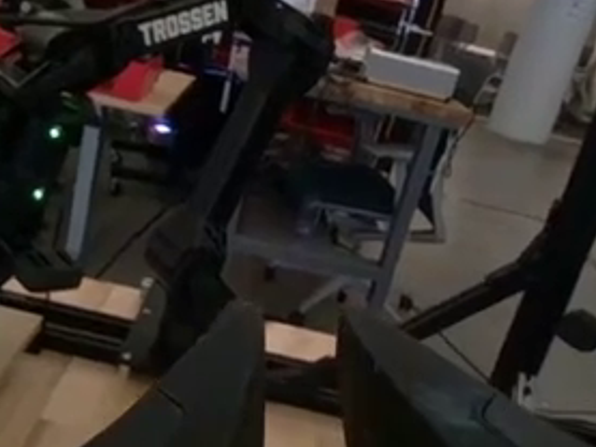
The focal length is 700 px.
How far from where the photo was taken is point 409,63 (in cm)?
232.0

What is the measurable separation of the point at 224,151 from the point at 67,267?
231 mm

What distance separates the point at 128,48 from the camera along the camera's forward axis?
59.0 cm

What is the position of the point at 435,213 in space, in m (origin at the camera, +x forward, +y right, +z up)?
(2.856, 0.549, 0.039)

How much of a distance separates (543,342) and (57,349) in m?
0.54

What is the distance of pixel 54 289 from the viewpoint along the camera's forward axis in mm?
577

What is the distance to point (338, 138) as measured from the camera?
10.835 ft

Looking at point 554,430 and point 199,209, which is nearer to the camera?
point 554,430

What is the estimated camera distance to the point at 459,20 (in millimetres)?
5199

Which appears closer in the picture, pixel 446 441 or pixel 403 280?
pixel 446 441

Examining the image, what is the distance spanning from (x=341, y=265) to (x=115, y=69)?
2040mm

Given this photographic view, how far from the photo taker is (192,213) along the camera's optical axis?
74.6 centimetres

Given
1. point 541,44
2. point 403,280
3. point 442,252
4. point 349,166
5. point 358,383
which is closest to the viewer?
point 358,383

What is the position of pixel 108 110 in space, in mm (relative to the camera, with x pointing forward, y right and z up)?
(2406, -666, 396)

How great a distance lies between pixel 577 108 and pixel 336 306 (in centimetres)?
338.9

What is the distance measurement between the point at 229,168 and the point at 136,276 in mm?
2155

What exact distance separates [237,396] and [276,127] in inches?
26.75

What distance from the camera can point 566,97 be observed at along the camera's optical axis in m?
5.46

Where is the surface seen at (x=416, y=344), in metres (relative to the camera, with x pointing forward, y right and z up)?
(0.091, 0.015, -0.016)

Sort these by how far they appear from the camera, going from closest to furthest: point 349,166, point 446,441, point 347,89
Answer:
point 446,441 < point 347,89 < point 349,166

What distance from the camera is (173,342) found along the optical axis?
778 mm

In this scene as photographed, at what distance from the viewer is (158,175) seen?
3.72 meters

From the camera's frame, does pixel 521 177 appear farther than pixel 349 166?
Yes
